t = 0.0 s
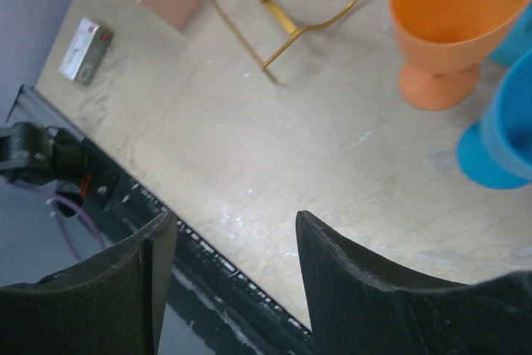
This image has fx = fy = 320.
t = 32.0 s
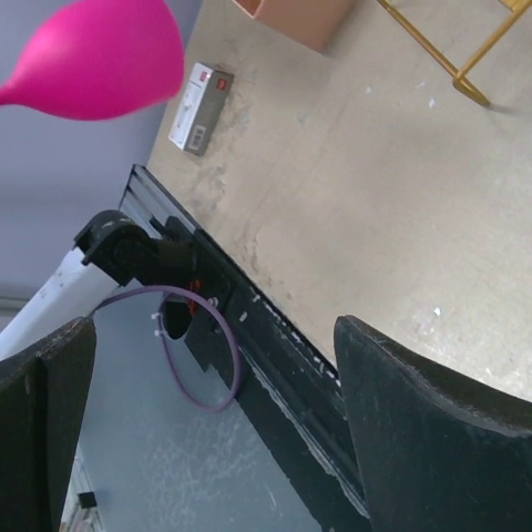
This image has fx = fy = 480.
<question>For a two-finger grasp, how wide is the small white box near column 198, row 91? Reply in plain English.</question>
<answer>It measures about 5.4 cm.</answer>
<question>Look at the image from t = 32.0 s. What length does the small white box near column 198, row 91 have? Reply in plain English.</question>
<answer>My estimate is 11.0 cm.</answer>
